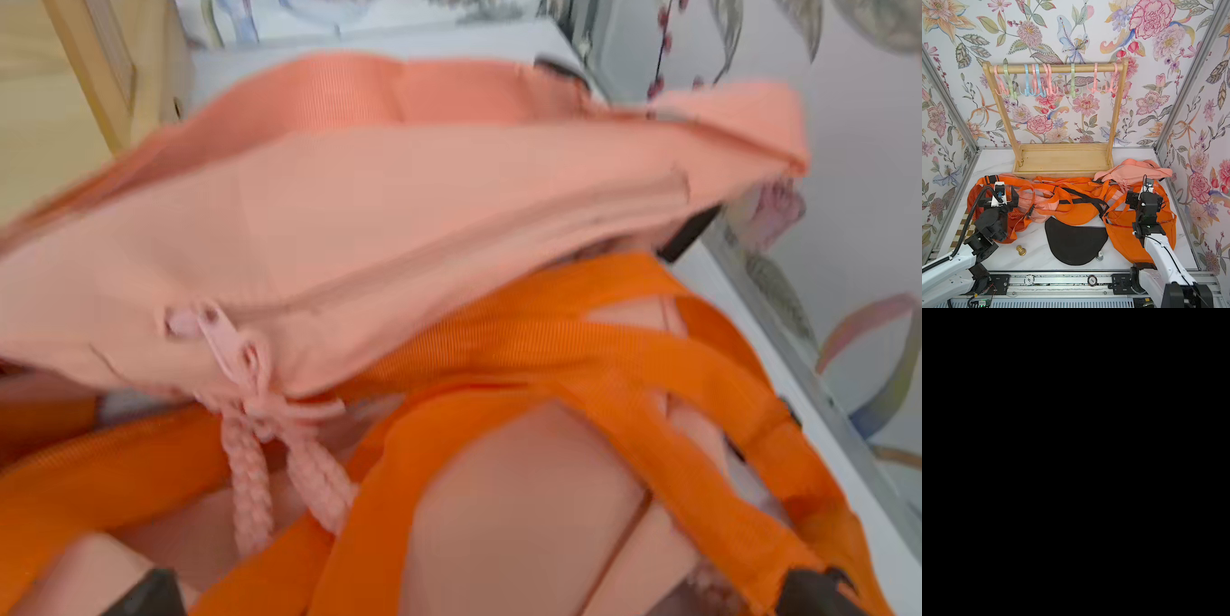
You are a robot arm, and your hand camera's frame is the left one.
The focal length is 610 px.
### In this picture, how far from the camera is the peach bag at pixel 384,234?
Approximately 0.252 m.

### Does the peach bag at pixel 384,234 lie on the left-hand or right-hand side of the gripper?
Left.

